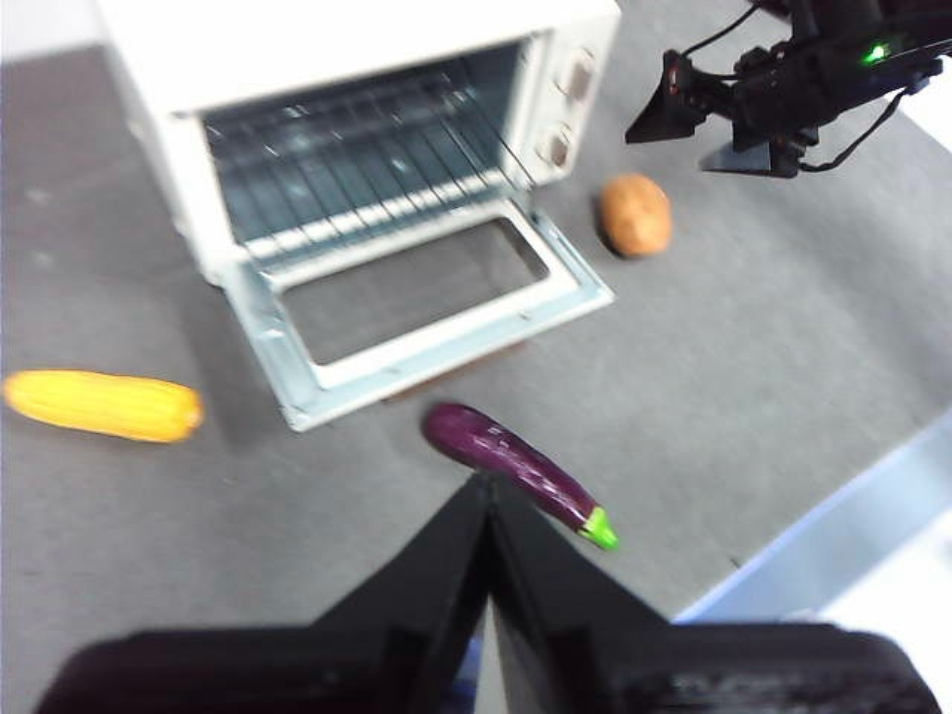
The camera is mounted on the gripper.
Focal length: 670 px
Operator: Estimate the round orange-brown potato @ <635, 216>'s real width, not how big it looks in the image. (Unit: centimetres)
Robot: about 6.7cm
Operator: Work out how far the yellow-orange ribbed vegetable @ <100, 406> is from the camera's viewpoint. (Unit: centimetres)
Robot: about 48.0cm
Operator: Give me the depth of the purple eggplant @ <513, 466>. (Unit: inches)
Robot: about 19.6in
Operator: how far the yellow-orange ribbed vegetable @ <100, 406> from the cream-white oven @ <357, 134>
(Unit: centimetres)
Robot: about 34.6cm
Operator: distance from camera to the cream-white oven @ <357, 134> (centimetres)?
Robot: about 66.4cm
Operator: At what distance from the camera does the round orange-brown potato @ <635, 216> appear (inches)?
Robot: about 24.9in
